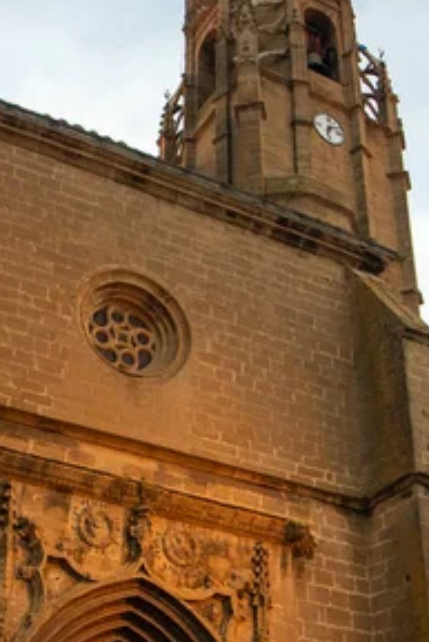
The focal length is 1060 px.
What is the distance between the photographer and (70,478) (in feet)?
32.2

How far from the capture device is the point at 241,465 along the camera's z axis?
11180 mm

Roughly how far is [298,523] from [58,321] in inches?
128

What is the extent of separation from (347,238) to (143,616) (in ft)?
19.7

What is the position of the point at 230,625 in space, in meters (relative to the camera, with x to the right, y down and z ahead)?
(0.16, 2.93, 10.01)

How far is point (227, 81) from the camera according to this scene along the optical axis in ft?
69.0

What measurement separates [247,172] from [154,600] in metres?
11.0

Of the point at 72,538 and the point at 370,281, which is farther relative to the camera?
the point at 370,281

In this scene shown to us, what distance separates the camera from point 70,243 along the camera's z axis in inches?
454

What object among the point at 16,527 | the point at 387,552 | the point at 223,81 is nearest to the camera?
the point at 16,527

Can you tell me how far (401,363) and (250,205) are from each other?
2681 mm

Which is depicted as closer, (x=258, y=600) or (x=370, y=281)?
(x=258, y=600)

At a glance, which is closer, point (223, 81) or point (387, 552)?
point (387, 552)

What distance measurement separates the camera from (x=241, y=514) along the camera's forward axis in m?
10.6

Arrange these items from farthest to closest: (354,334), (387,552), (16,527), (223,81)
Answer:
(223,81), (354,334), (387,552), (16,527)

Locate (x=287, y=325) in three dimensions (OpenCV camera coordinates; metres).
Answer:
(0.87, 0.06, 12.79)

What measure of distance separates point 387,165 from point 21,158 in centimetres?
1164

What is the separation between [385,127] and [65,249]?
491 inches

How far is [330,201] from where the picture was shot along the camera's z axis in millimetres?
19491

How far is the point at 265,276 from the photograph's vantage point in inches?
512

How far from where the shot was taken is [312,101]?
2129cm

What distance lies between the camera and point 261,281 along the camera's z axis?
12940mm

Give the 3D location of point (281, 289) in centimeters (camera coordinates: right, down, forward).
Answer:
(80, -36, 1304)
